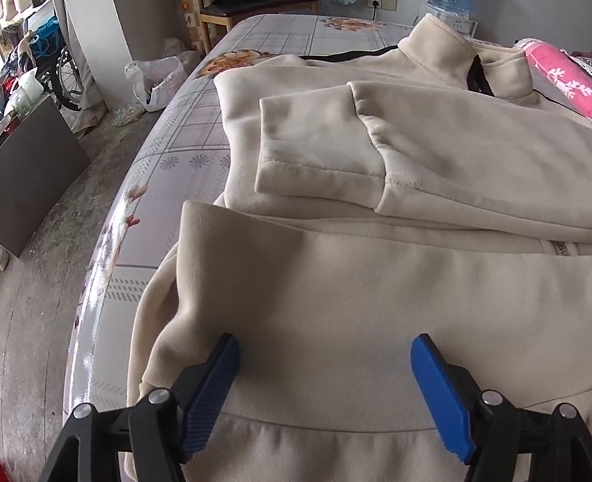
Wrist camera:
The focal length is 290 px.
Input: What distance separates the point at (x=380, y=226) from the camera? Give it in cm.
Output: 13.8
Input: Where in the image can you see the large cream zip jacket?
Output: (x=406, y=281)
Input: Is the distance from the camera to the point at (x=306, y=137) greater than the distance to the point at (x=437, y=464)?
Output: Yes
